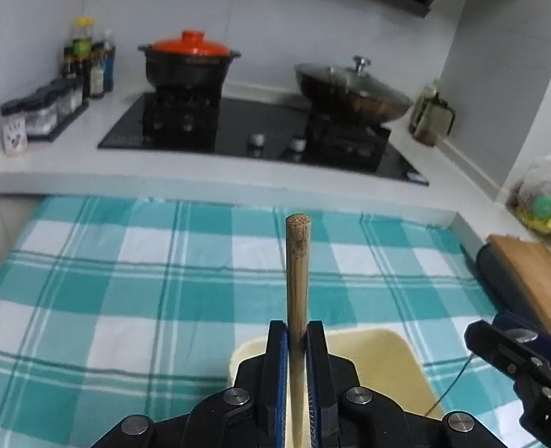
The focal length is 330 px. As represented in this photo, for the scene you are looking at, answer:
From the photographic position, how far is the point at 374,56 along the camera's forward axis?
0.974m

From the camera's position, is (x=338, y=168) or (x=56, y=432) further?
(x=338, y=168)

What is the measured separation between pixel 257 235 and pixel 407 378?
0.343 metres

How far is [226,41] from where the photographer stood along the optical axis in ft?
2.960

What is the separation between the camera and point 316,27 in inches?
35.59

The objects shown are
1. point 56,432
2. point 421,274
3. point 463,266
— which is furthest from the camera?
point 463,266

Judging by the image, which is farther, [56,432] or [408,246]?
[408,246]

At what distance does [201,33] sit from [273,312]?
641mm

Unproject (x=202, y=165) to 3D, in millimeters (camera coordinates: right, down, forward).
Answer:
(-132, -108, 586)

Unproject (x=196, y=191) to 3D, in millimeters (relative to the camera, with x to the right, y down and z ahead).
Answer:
(-136, -57, 558)

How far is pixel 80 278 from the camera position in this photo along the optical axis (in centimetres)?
39.2

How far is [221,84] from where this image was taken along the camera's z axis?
747 millimetres

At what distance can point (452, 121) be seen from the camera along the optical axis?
3.138 ft

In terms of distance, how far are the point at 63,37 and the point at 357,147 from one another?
867 mm

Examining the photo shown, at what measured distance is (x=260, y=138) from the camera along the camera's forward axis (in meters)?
0.659

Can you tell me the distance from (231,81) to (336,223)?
2.135 ft

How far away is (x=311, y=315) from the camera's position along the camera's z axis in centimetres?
42.4

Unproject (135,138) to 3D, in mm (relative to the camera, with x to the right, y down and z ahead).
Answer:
(-287, -179, 620)

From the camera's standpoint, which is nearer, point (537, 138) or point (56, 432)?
point (56, 432)

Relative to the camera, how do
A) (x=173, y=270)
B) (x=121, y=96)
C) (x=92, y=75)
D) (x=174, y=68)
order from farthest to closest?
(x=121, y=96)
(x=92, y=75)
(x=174, y=68)
(x=173, y=270)

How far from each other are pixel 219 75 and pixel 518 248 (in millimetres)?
758

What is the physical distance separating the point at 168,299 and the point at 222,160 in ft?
0.992

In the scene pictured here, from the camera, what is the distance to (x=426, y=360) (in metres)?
0.389
